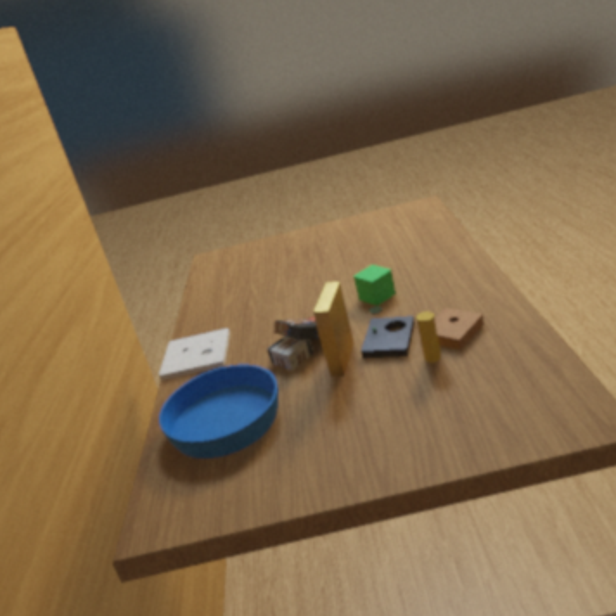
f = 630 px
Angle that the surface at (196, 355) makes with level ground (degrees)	1
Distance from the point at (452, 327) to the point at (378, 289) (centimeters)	15.8
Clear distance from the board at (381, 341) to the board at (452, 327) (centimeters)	1.6
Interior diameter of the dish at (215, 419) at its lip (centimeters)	14.2
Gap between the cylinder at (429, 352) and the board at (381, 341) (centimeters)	2.1
